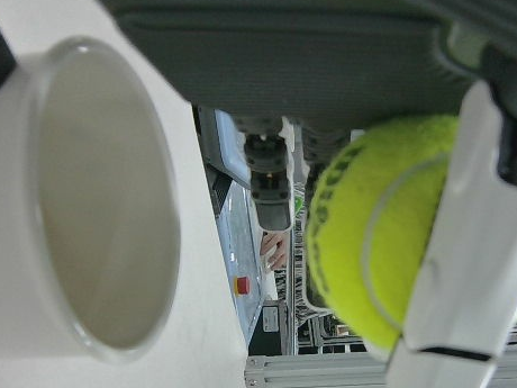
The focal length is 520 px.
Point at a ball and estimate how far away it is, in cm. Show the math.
Position in the image: (373, 208)
Edge pixels: (342, 320), (399, 119)
Span in pixels = √((399 − 342)² + (320 − 119)²) = 209 px
Physical span ≈ 4.4 cm
Depth = focal length × physical span / span in pixels = 520 × 4.4 / 209 = 10.9 cm
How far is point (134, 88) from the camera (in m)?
0.17
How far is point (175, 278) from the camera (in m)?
0.20
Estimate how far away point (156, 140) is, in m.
0.19
